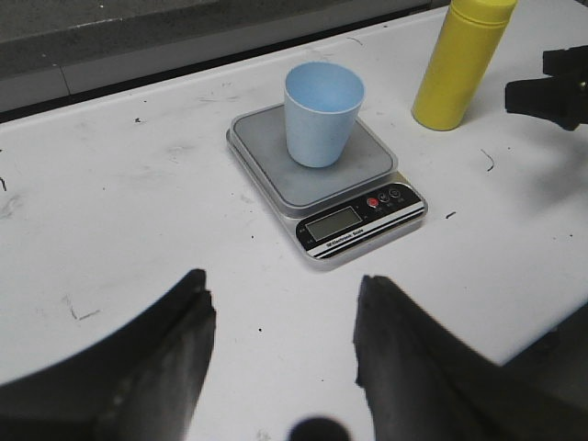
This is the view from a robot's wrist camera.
Would you say the surface at x=368, y=120 or the surface at x=415, y=66 is farther from the camera? Answer in a sentence.
Answer:
Comparing the surface at x=415, y=66 and the surface at x=368, y=120, the more distant object is the surface at x=415, y=66.
Checking: how far is the surface at x=514, y=136 from my camera right now? Round it. Answer in a sentence.
Answer:
Along the camera's viewing axis, the surface at x=514, y=136 is 58 centimetres out.
how much farther is the surface at x=212, y=214 compared to the surface at x=320, y=329
Round it. Answer in a sentence.
Answer:
The surface at x=212, y=214 is more remote from the camera than the surface at x=320, y=329 by 7 centimetres.
